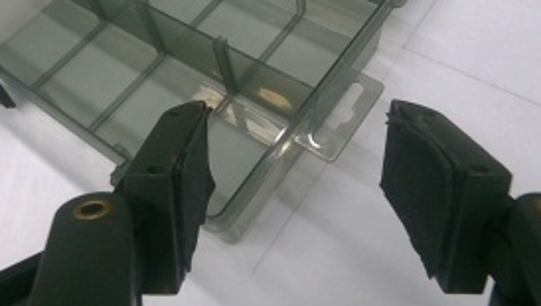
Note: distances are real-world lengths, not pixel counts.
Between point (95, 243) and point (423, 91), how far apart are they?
18.2cm

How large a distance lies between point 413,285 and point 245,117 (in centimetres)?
10.4

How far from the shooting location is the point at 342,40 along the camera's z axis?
8.83 inches

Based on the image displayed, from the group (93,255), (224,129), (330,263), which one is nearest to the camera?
(93,255)

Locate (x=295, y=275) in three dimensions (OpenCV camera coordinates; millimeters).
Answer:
(10, 49, 177)

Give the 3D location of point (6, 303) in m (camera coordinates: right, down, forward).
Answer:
(-0.040, 0.023, 0.066)

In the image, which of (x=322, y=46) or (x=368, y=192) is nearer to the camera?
(x=368, y=192)

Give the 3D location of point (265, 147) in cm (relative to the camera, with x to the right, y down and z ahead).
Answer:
(-0.2, -0.3, 20.1)

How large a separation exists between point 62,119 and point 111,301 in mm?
142

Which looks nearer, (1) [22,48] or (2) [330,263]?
(2) [330,263]

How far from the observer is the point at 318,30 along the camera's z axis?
229mm

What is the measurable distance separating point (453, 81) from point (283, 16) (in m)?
0.10

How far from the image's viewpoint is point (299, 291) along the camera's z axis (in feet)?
0.57

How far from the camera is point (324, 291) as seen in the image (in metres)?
0.17

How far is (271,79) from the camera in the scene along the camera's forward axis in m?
0.18

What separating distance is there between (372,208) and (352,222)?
0.035 feet

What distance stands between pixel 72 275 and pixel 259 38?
19.1 cm

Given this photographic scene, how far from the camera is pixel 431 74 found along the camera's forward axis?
0.697 ft

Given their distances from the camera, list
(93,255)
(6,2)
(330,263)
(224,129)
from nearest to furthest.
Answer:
(93,255) < (330,263) < (224,129) < (6,2)

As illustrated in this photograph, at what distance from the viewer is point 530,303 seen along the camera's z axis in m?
0.07

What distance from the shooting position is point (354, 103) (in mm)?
170

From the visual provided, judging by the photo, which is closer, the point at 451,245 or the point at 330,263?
the point at 451,245

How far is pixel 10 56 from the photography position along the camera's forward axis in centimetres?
24.2
